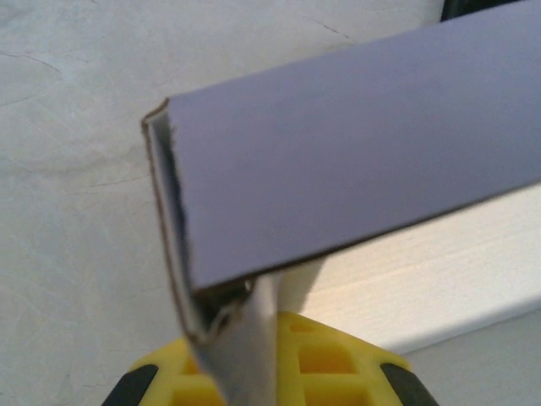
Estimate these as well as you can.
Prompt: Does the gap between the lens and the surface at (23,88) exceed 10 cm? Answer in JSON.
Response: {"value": true}

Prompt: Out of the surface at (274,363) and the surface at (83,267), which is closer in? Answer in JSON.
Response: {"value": "surface at (274,363)"}

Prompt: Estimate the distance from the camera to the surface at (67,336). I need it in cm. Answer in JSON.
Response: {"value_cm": 14.2}

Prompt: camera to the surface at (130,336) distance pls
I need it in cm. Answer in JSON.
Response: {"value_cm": 14.1}

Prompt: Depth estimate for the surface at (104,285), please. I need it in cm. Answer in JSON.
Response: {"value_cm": 14.9}

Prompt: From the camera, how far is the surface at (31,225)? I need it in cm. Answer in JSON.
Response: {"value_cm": 15.9}

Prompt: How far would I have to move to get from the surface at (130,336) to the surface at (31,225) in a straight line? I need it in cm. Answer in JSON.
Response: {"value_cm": 7.5}

